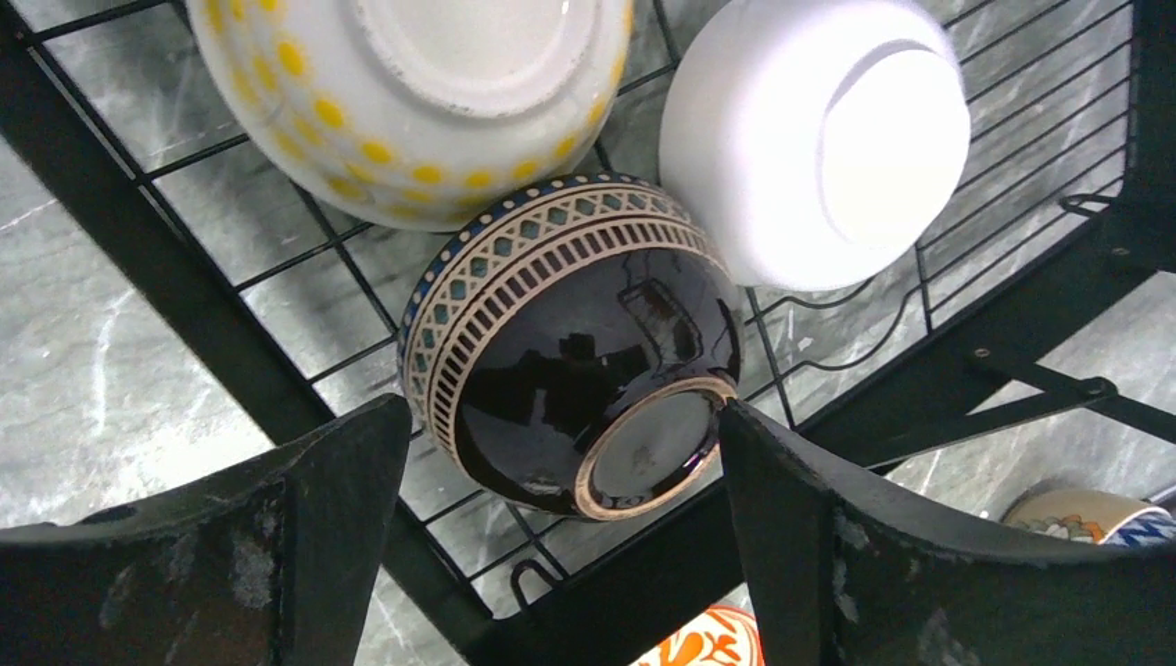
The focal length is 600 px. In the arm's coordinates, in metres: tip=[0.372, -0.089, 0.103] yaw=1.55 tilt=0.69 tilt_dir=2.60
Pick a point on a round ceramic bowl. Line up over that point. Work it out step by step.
Round ceramic bowl: pixel (569, 332)
Going straight down, the gripper lands at: (562, 406)
Gap right in the image: about 0.002 m
Gap up in the image: about 0.020 m
Image right, in the arm's axes = (cos(yaw), sin(yaw)) = (cos(1.55), sin(1.55)) = (0.021, 1.000)
Image up, in the arm's axes = (-sin(yaw), cos(yaw)) = (-1.000, 0.021)
Move = gap right * image right + gap up * image up = 0.002 * (0.021, 1.000) + 0.020 * (-1.000, 0.021) = (-0.020, 0.002) m
Goal = tip + move = (0.372, -0.089) + (-0.020, 0.002) = (0.352, -0.087) m
Distance to move = sqrt((-0.020)^2 + 0.002^2) = 0.02010 m
Lined up before the move (within 0.02 m)? 0.02010 >= 0.02, so no
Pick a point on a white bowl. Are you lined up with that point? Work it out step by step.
White bowl: pixel (818, 124)
Going straight down, the gripper lands at: (562, 406)
Gap right in the image: about 0.091 m
Gap up in the image: about 0.070 m
Image right, in the arm's axes = (cos(yaw), sin(yaw)) = (cos(1.55), sin(1.55)) = (0.021, 1.000)
Image up, in the arm's axes = (-sin(yaw), cos(yaw)) = (-1.000, 0.021)
Move = gap right * image right + gap up * image up = 0.091 * (0.021, 1.000) + 0.070 * (-1.000, 0.021) = (-0.068, 0.092) m
Goal = tip + move = (0.372, -0.089) + (-0.068, 0.092) = (0.304, 0.003) m
Distance to move = sqrt((-0.068)^2 + 0.092^2) = 0.114 m
Lined up (within 0.02 m)? 0.114 >= 0.02, so no
